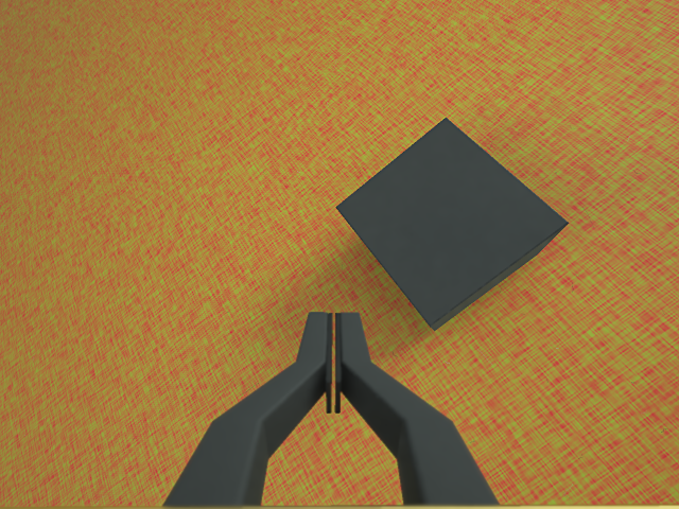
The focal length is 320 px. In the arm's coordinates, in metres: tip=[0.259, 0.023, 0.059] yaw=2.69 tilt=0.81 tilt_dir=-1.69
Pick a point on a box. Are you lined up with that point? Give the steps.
Box: pixel (449, 222)
Spot straight below the gripper: (392, 335)
Error right in the image ≈ 0.045 m
Error up in the image ≈ 0.059 m
Image right, in the arm's axes = (cos(yaw), sin(yaw)) = (cos(2.69), sin(2.69)) = (-0.900, 0.436)
Image up, in the arm's axes = (-sin(yaw), cos(yaw)) = (-0.436, -0.900)
Move = error right × image right + error up × image up = 0.045 × (-0.900, 0.436) + 0.059 × (-0.436, -0.900) = (-0.066, -0.033) m
Target = tip + move = (0.259, 0.023) + (-0.066, -0.033) = (0.193, -0.010) m
Distance to move = √((-0.066)² + (-0.033)²) = 0.074 m
Lined up (within 0.02 m)? 0.074 ≥ 0.02, so no
